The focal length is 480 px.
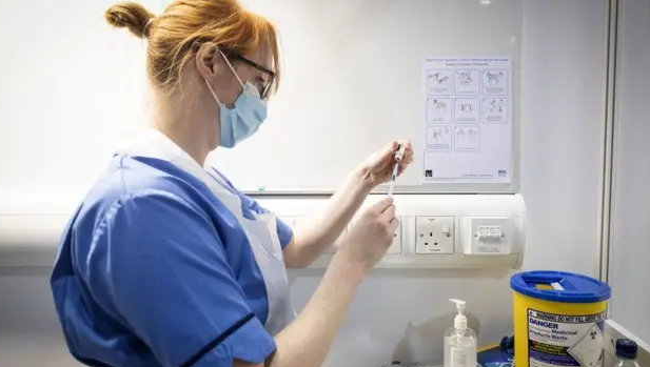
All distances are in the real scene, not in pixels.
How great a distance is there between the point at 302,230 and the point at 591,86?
82 centimetres

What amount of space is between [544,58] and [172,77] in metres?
0.93

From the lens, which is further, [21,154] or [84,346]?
[21,154]

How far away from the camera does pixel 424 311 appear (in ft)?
4.19

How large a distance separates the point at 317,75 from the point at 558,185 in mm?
686

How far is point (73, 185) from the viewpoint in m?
1.29

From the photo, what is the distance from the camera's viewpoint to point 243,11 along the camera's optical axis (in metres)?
0.85

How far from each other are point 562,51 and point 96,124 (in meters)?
1.23

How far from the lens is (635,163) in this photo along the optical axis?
1.19 meters

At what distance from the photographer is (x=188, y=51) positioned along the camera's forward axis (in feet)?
2.61

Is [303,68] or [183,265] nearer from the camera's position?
[183,265]

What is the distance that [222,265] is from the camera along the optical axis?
688 millimetres

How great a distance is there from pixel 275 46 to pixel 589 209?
91 cm

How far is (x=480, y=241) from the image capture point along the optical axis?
1184 millimetres

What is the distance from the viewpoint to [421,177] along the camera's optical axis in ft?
4.12

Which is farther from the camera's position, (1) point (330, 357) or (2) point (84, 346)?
(1) point (330, 357)

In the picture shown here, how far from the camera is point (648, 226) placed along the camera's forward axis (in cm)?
118

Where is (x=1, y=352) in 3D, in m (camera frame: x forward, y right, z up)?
(1.33, -0.90, -0.47)

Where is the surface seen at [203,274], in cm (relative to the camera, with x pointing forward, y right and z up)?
(65, -17, -13)

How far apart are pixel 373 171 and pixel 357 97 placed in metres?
0.23

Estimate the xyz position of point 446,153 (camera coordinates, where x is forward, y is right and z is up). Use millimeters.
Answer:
(1243, 314, 79)
